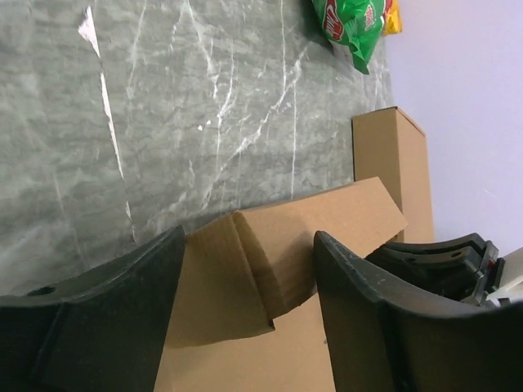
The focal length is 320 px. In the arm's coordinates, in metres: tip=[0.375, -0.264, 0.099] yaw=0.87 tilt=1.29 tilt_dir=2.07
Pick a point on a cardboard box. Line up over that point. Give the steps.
Cardboard box: pixel (389, 143)
Spot straight below the gripper: (247, 236)
Error right in the picture: about 0.306 m
Error up in the picture: about 0.156 m
Picture right, in the arm's axes = (cos(yaw), sin(yaw)) = (cos(0.87), sin(0.87)) = (0.645, 0.764)
Picture up, in the arm's axes = (-sin(yaw), cos(yaw)) = (-0.764, 0.645)
Move = error right * picture right + error up * picture up = 0.306 * (0.645, 0.764) + 0.156 * (-0.764, 0.645) = (0.078, 0.334) m
Goal = tip + move = (0.375, -0.264) + (0.078, 0.334) = (0.453, 0.070) m
Distance to move = sqrt(0.078^2 + 0.334^2) = 0.343 m
Lined up before moving (within 0.02 m)? 0.343 >= 0.02, so no
